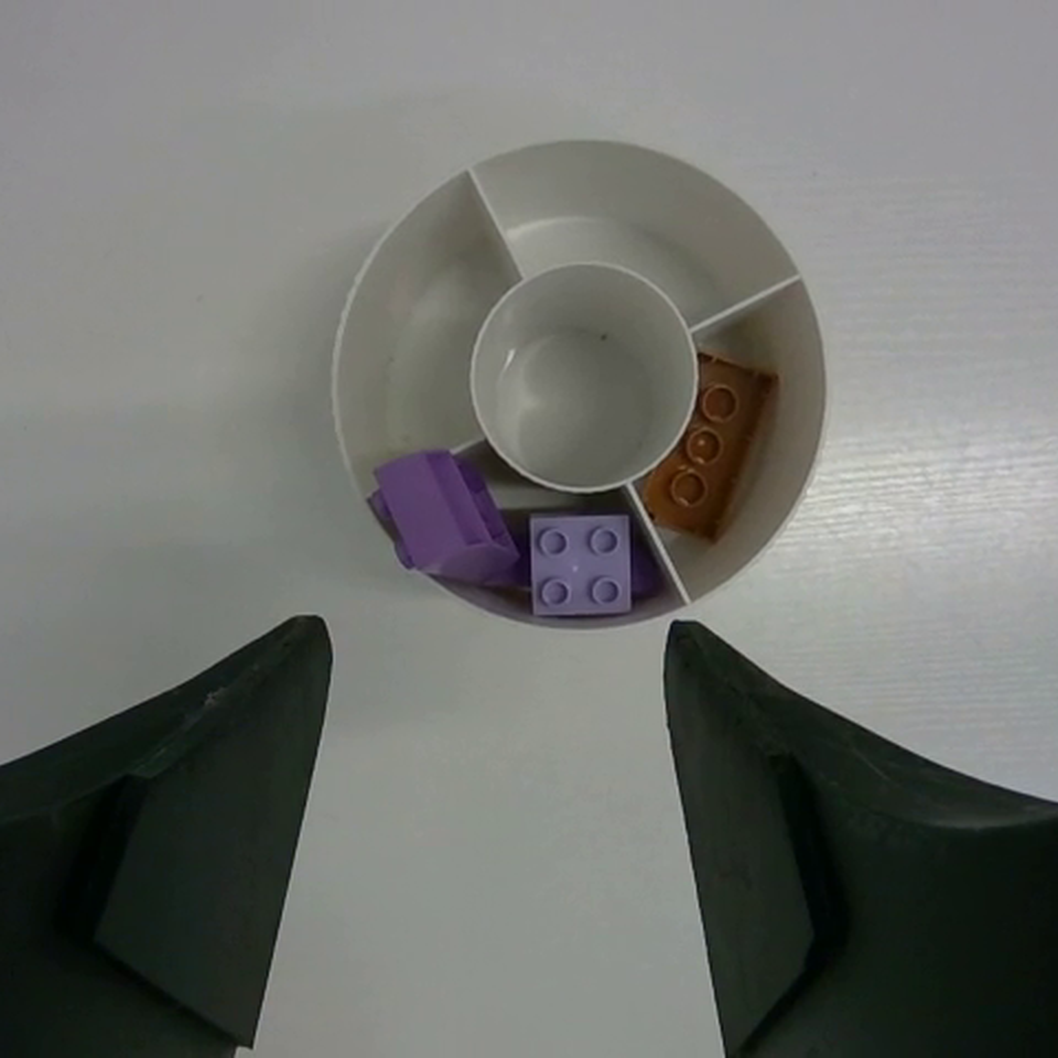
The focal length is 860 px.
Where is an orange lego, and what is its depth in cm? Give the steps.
Position in the image: (688, 490)
Endpoints: (675, 529), (739, 367)
Size in the image = sqrt((739 - 675)**2 + (529 - 367)**2) = 174 px
Actual size ~ 6.1 cm
Distance = focal length * actual size / size in the image = 860 * 6.1 / 174 = 30.1 cm
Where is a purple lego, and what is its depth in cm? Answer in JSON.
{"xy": [435, 497], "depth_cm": 23.5}
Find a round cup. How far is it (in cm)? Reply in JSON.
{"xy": [587, 353], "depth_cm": 32.0}
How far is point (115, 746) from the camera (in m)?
0.09
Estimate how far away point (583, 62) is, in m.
0.34
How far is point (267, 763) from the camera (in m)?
0.12
